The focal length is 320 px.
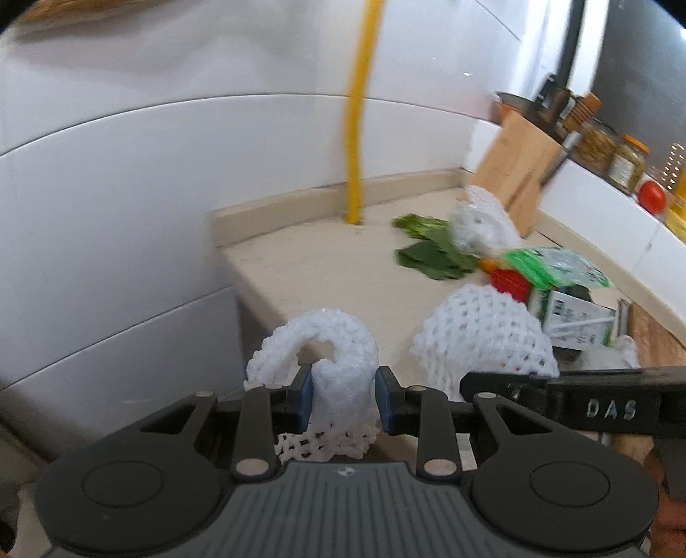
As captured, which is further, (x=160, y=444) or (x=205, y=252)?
(x=205, y=252)

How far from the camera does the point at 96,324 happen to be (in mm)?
284

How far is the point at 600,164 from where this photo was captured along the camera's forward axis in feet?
1.431

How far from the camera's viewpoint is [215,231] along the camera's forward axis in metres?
0.333

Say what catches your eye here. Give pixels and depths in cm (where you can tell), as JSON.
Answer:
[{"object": "countertop", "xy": [325, 266], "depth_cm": 34.3}, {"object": "curled foam net sleeve", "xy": [330, 356]}, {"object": "knife block", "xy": [517, 171], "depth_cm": 46.7}]

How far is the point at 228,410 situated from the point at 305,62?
346 millimetres

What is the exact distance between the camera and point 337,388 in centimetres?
13.0

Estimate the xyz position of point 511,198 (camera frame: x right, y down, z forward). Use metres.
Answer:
(0.299, -0.178, 0.497)

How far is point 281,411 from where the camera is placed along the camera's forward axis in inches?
3.91

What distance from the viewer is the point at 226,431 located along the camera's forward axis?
87mm

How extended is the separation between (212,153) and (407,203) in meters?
0.334

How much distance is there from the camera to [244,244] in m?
0.352

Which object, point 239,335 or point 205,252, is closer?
point 205,252

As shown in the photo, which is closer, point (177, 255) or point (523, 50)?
point (177, 255)

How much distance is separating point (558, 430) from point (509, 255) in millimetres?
276

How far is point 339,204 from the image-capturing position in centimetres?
43.0

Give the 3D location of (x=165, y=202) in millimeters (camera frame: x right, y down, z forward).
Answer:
(-179, -95, 277)

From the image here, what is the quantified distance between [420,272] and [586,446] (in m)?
0.318
